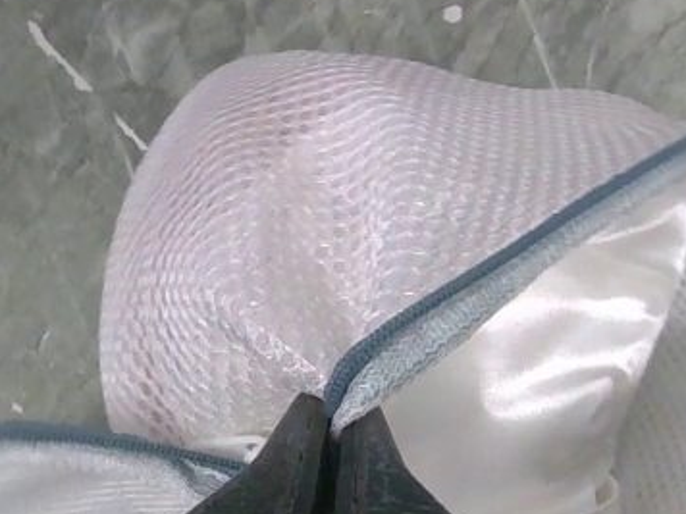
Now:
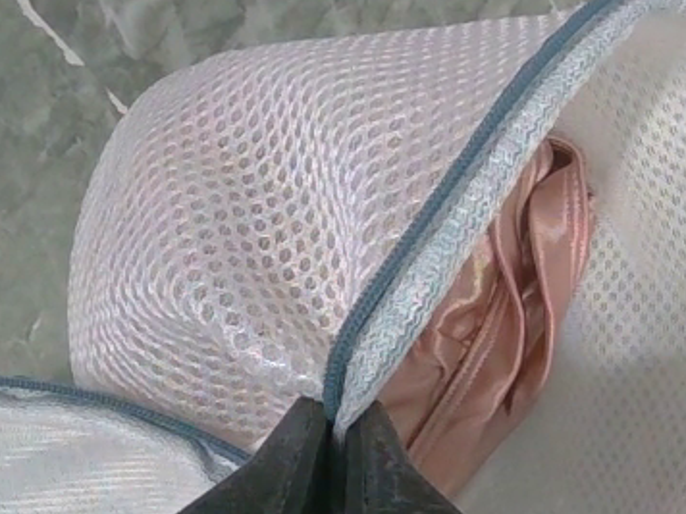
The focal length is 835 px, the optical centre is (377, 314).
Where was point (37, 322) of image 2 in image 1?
[47, 333]
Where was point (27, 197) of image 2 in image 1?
[38, 215]
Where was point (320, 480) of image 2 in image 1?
on the gripper
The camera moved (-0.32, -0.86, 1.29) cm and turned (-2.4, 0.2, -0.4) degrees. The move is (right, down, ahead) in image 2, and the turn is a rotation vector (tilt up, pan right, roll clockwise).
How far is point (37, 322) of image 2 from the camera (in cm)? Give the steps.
Match in image 1: (47, 333)
Lens distortion: small
Corrected for the turn = (47, 333) rotated by (2.4, -0.2, 0.4) degrees = (44, 296)
Disparity in y = 296 - 322 = -26 px
Pixels from centre = 296 - 314 = -18 px
Depth = (focal length * move down - pixels from centre * move ahead) / disparity = (835 * (-0.86) - (-18) * 1.29) / (-26) = (-718.1 - (-23.22)) / (-26) = -694.88 / (-26) = 26.7 cm
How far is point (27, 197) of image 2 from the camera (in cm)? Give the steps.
Match in image 1: (38, 215)
Lens distortion: small
Corrected for the turn = (38, 215) rotated by (2.4, -0.2, 0.4) degrees = (33, 177)
Disparity in y = 177 - 197 = -20 px
Pixels from centre = 177 - 314 = -137 px
Depth = (focal length * move down - pixels from centre * move ahead) / disparity = (835 * (-0.86) - (-137) * 1.29) / (-20) = (-718.1 - (-176.73)) / (-20) = -541.37 / (-20) = 27.1 cm
